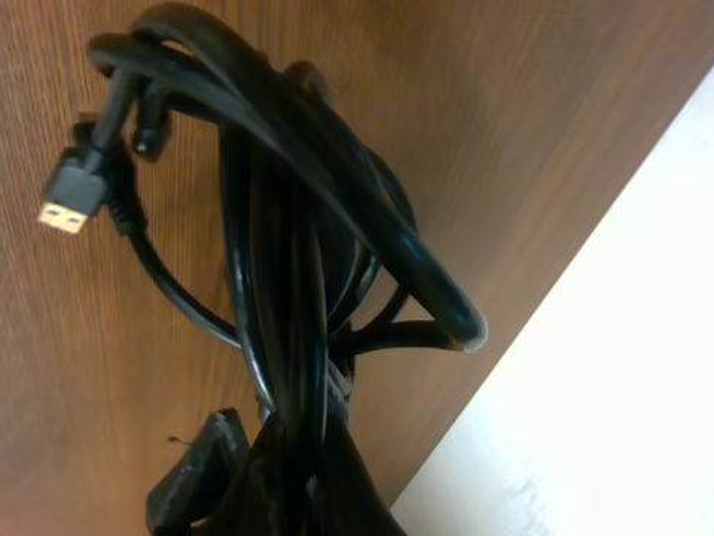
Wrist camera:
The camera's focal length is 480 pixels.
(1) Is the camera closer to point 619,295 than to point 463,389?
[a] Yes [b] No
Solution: a
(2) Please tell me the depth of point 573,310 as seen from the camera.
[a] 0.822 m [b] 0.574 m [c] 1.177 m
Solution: b
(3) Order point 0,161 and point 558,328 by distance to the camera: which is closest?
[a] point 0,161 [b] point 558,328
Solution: a
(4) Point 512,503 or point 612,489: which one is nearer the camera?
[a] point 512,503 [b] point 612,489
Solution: b
